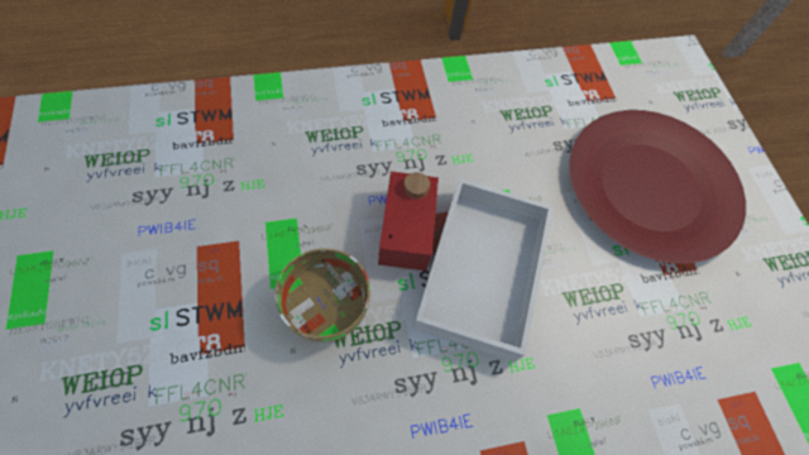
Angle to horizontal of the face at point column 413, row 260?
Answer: 90 deg
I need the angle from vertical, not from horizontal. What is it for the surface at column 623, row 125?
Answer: 74 deg
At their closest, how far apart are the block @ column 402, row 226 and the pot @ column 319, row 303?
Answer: 2.5 centimetres
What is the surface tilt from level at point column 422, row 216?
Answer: 0 deg
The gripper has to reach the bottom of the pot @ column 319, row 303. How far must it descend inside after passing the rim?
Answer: 3.6 centimetres
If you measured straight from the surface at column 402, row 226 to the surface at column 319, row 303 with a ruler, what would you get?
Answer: 12.7 centimetres
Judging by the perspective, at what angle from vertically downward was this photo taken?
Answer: 26 deg
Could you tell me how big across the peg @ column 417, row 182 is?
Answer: 2.9 centimetres
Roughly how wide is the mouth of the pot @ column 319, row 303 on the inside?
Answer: 9.5 centimetres
